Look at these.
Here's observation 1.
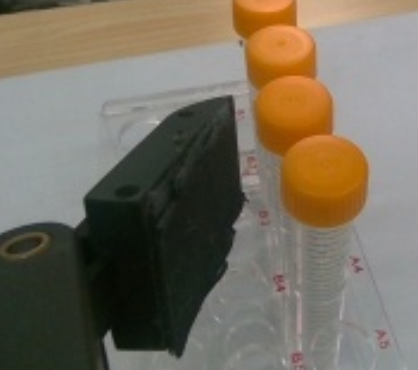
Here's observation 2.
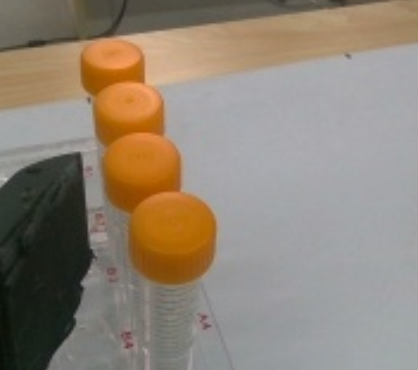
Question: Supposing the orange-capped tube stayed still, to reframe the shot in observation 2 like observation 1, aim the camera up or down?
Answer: down

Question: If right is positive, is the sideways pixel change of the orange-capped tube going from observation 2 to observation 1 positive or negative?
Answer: positive

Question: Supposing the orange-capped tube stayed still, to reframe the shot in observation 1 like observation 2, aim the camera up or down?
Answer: up

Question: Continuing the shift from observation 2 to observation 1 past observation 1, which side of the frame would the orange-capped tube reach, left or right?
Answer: right

